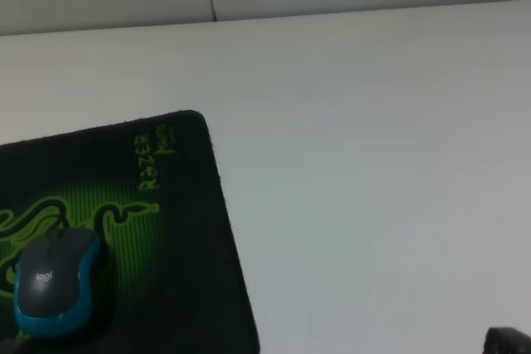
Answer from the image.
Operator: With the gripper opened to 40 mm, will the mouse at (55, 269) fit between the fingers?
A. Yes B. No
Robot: B. No
